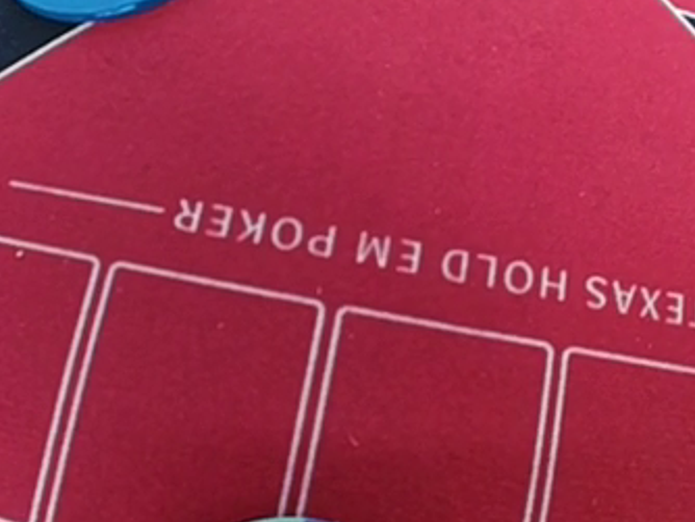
What is the depth value of the surface at (x=408, y=456)?
Answer: 4.1 inches
what is distance of the surface at (x=284, y=63) to the camera
Answer: 4.9 inches
Length of the straight line joining the surface at (x=240, y=489) and the surface at (x=679, y=25)?
Answer: 4.9 inches
Guess how far the surface at (x=352, y=113) is from the lens.
Answer: 4.8 inches
distance from camera to the surface at (x=240, y=489)?
Answer: 4.0 inches
From the camera, how far is the surface at (x=679, y=25)?
Answer: 5.3 inches
If I'm looking through this camera, how far away is the surface at (x=614, y=514)?
Answer: 4.0 inches
What's the distance from my viewpoint to the surface at (x=46, y=19)?
Answer: 4.9 inches
